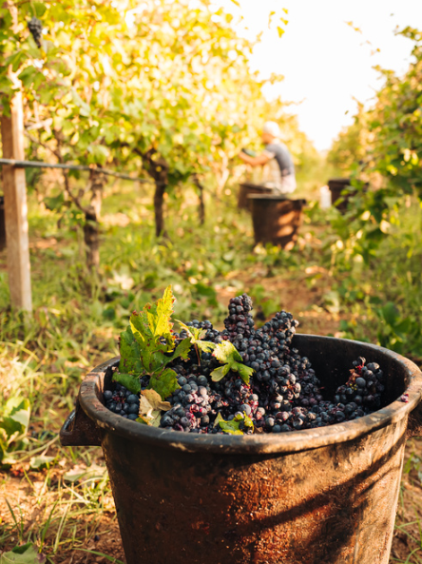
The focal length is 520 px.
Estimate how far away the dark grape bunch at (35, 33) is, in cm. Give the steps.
Opposite edges: (32, 17), (40, 47)
Real span ≈ 17.7 cm
Apparent span = √((40 - 32)² + (47 - 17)²) = 31 px
Distance from the camera = focal length · real span / apparent span = 520 · 17.7 / 31 = 296.9 cm
